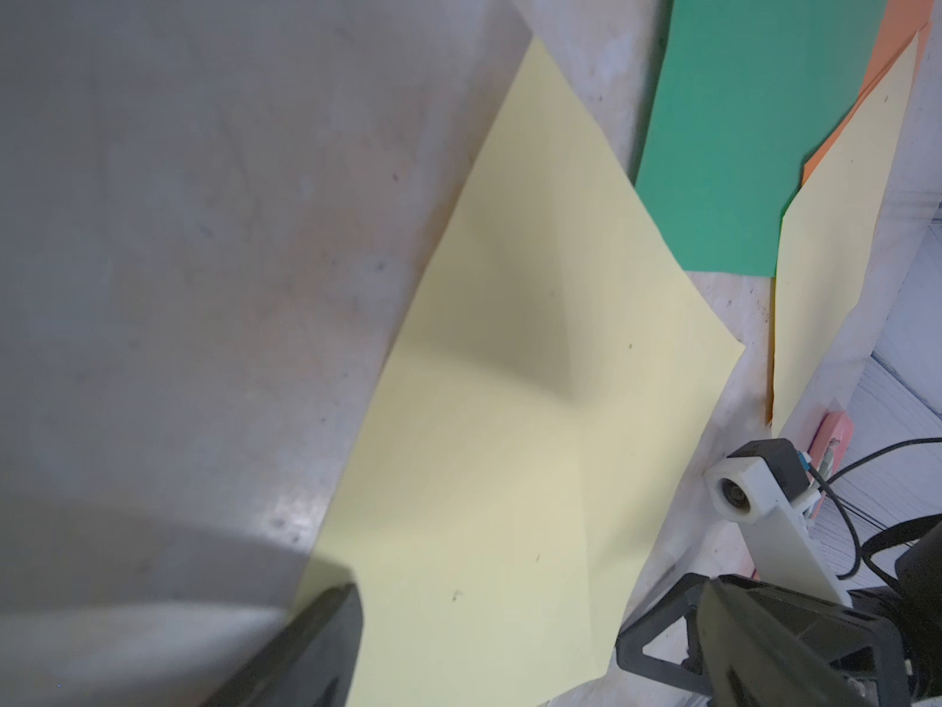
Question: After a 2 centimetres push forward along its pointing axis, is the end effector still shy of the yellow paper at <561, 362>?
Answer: yep

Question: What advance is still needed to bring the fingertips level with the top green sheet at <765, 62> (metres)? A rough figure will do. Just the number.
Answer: 0.10

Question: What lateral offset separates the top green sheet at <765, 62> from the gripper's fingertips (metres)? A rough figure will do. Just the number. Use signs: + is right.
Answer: +0.08

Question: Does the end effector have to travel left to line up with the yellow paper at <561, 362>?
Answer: nope

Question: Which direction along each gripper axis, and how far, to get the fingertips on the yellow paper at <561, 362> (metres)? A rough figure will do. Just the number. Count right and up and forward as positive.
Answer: [+0.01, +0.04, +0.04]

